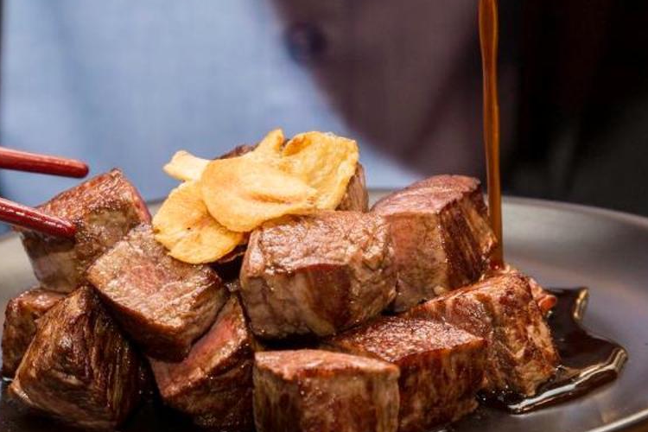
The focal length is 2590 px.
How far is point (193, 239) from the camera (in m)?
0.693
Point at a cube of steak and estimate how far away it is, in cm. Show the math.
Pixel: (315, 274)
Edges: (243, 298), (388, 250)
Apparent size = √((388 - 243)² + (298 - 250)²) = 153 px
Real size ≈ 3.9 cm
Depth = focal length · real size / apparent size = 2590 · 3.9 / 153 = 66.0 cm
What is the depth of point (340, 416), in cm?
61.9
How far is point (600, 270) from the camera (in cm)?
74.4
